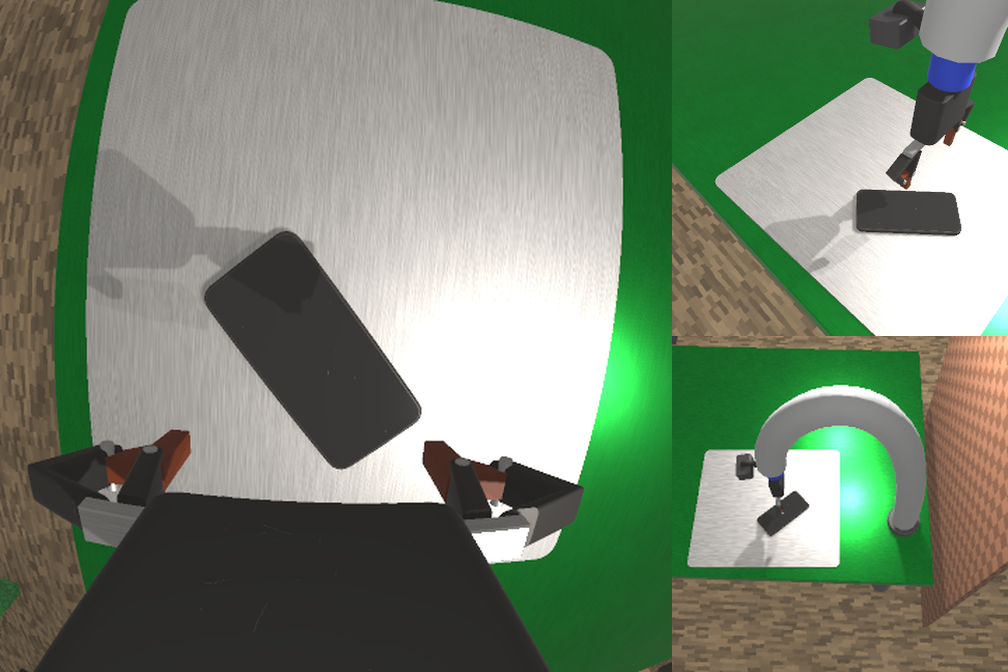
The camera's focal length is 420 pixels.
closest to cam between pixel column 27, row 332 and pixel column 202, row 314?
pixel column 202, row 314
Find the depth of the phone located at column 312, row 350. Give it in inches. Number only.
9.6
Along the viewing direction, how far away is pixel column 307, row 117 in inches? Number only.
9.0
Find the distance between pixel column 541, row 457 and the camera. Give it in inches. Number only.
10.5
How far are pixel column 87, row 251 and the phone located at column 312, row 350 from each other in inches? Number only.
6.5
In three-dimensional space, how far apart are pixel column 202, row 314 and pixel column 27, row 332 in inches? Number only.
40.7
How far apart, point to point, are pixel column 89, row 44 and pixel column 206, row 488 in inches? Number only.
48.0
